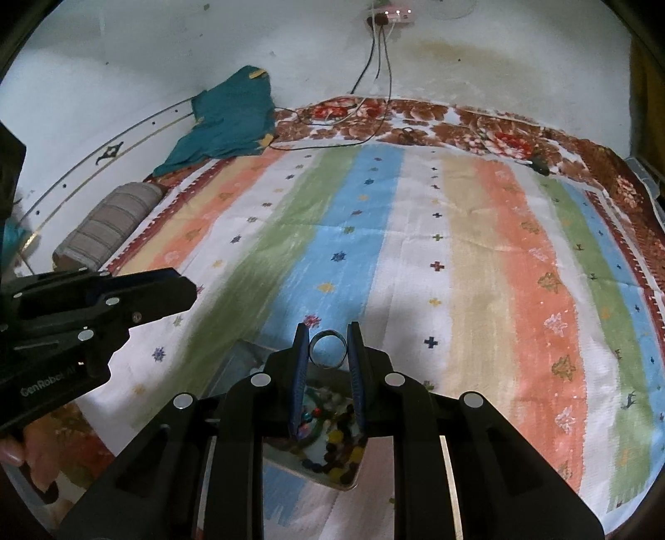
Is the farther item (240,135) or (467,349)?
(240,135)

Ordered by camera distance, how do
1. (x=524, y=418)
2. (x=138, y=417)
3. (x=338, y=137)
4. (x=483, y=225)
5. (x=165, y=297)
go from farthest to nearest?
(x=338, y=137), (x=483, y=225), (x=138, y=417), (x=524, y=418), (x=165, y=297)

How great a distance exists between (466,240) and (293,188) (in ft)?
1.204

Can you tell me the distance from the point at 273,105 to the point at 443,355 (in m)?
1.156

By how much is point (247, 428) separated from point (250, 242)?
0.389m

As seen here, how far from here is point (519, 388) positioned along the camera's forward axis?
0.201 meters

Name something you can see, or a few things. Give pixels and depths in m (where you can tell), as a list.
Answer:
- tray [333, 478]: 0.170 m
- plain silver ring [328, 349]
- striped bolster [108, 224]

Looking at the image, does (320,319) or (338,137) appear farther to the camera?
(338,137)

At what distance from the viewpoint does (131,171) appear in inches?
28.86

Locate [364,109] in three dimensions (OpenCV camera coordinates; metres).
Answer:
(0.125, -0.625, 0.838)

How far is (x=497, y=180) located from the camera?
19.29 inches

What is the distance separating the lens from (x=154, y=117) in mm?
765

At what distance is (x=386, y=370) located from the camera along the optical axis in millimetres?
88

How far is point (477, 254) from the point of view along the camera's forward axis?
0.337 metres

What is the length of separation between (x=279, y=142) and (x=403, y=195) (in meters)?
0.539

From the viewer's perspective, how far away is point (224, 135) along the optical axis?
0.760m

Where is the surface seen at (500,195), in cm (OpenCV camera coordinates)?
(36.1, -16.4, 44.6)

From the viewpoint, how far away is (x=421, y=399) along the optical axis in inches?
2.71
